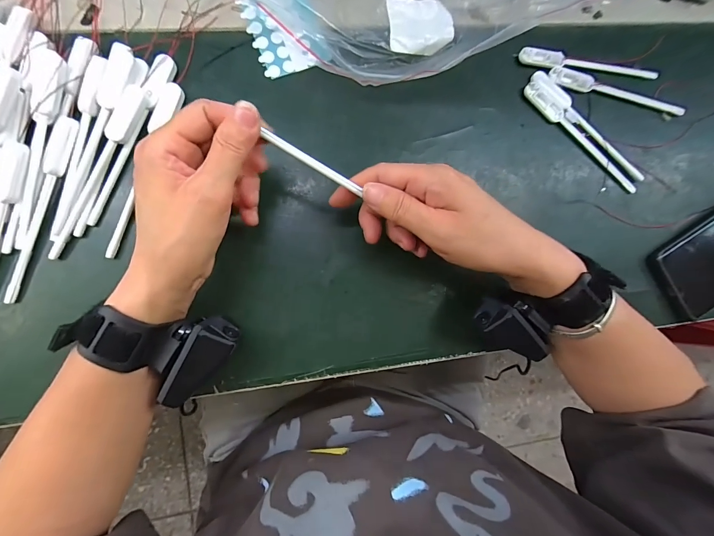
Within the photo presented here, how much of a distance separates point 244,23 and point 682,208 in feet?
1.459

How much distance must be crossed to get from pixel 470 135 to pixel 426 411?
0.283m

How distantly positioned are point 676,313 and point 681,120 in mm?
193

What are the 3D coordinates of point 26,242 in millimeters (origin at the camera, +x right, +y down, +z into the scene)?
(-249, -19, 256)

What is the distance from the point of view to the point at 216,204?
203 millimetres

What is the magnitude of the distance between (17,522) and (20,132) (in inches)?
10.21

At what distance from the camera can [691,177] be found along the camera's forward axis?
335mm

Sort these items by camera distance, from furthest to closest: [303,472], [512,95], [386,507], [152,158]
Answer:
[512,95], [303,472], [386,507], [152,158]

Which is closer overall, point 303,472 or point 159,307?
point 159,307

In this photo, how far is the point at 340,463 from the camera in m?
0.273

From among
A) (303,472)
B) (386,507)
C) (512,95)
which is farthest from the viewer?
(512,95)

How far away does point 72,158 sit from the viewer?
25.9cm

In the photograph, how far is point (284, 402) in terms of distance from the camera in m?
0.430

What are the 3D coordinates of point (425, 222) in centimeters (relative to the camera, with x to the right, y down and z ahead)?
(4.5, -3.0, 22.2)

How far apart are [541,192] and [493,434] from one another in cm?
97.3

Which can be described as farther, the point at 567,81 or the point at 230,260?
the point at 567,81

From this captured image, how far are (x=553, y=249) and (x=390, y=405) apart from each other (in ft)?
0.811

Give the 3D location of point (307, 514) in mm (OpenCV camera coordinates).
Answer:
(-34, 167, 230)

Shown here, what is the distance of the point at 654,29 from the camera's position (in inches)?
13.36

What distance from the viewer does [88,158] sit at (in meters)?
0.260

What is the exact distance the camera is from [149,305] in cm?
20.5

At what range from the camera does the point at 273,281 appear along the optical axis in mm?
287

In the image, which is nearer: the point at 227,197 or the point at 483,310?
the point at 227,197
